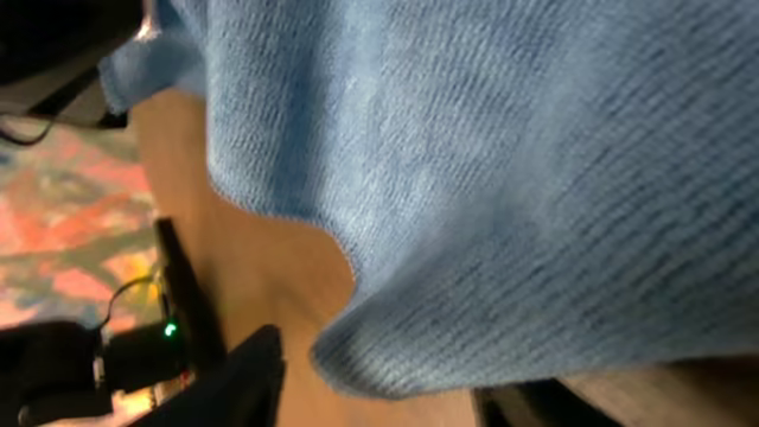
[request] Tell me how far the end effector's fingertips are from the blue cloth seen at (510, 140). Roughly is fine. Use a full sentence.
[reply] The separation between the fingertips and the blue cloth measures 59 mm.
